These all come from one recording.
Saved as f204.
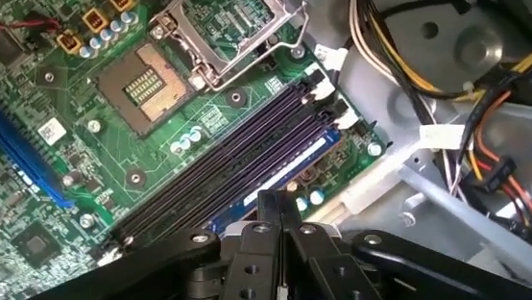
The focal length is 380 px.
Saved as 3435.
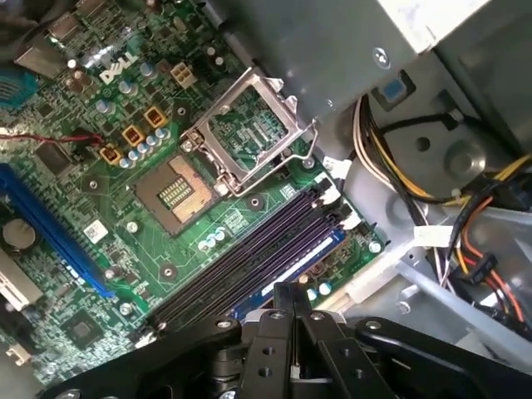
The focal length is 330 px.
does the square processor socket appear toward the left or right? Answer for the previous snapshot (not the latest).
left
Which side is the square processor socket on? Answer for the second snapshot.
left
